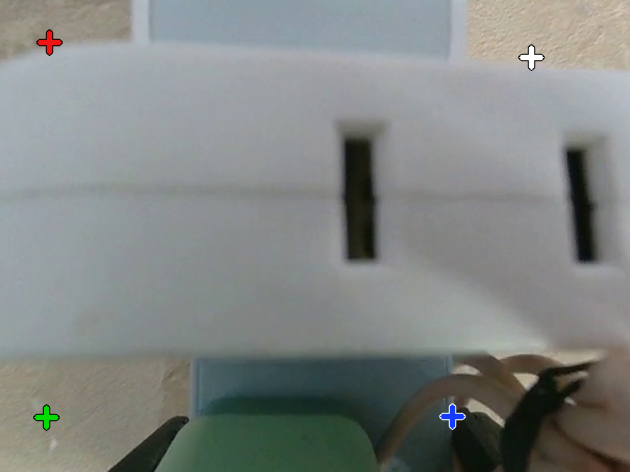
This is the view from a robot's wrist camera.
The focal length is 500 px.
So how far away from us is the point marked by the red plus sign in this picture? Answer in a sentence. Seen from the camera, the point marked by the red plus sign lies at a depth of 11.2 cm.
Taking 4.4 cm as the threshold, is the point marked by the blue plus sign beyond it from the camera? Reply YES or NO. YES
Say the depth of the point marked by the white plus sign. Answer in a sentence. Looking through the camera, the point marked by the white plus sign is about 12.0 cm away.
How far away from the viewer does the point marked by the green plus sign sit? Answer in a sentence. The point marked by the green plus sign lies at roughly 10.7 cm from the camera.
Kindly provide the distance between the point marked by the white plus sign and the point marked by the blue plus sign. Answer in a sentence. The point marked by the blue plus sign lies at a distance from the point marked by the white plus sign of about 8.6 cm.
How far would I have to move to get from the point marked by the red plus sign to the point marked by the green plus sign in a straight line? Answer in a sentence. The estimated distance from the point marked by the green plus sign to the point marked by the red plus sign is 8.2 cm.
